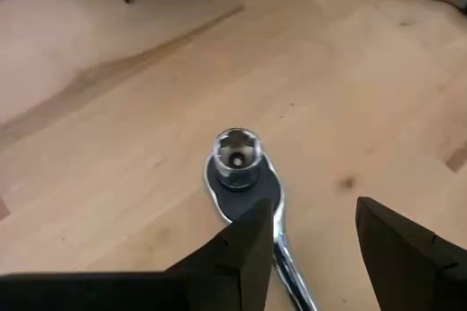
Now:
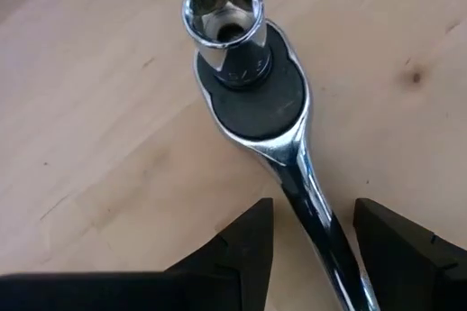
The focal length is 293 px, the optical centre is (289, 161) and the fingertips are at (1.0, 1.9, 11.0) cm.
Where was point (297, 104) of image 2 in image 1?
[275, 199]
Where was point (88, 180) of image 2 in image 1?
[99, 253]
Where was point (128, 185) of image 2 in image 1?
[134, 255]
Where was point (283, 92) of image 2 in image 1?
[266, 192]
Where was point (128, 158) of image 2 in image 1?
[135, 235]
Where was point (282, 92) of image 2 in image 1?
[265, 192]
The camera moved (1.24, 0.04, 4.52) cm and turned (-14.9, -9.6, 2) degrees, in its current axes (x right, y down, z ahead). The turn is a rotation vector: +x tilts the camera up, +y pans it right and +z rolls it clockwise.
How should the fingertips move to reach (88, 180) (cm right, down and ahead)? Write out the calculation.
In image 1: (99, 253)
Lens distortion: small
With the camera's turn undone = (99, 253) rotated by (14.9, 9.6, -2) degrees = (171, 175)
Parallax in x = 171 - 88 = 83 px
Pixels from centre = 171 - 289 = -118 px
Depth = (focal length * move right - pixels from centre * move ahead) / parallax = (293 * 1.24 - (-118) * 4.52) / 83 = (363.32 - (-533.36)) / 83 = 896.68 / 83 = 10.8 cm
Right of the camera = (x - centre x) * depth / focal length = (88 - 289) * 10.8 / 293 = -7.4 cm
Down from the camera = (y - centre y) * depth / focal length = (180 - 161) * 10.8 / 293 = 0.7 cm
From the fingertips = (right, down, depth) - fingertips = (-7.4, 0.7, 10.8) - (1.0, 1.9, 11.0) = (-8.4, -1.2, -0.2) cm
Between the fingers? no
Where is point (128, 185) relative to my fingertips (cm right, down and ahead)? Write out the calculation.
In image 1: (134, 255)
Lens distortion: small
With the camera's turn undone = (134, 255) rotated by (14.9, 9.6, -2) degrees = (200, 176)
Parallax in x = 200 - 128 = 72 px
Pixels from centre = 200 - 289 = -89 px
Depth = (focal length * move right - pixels from centre * move ahead) / parallax = (293 * 1.24 - (-89) * 4.52) / 72 = (363.32 - (-402.28)) / 72 = 765.6 / 72 = 10.6 cm
Right of the camera = (x - centre x) * depth / focal length = (128 - 289) * 10.6 / 293 = -5.8 cm
Down from the camera = (y - centre y) * depth / focal length = (185 - 161) * 10.6 / 293 = 0.9 cm
From the fingertips = (right, down, depth) - fingertips = (-5.8, 0.9, 10.6) - (1.0, 1.9, 11.0) = (-6.8, -1.0, -0.4) cm
Between the fingers? no
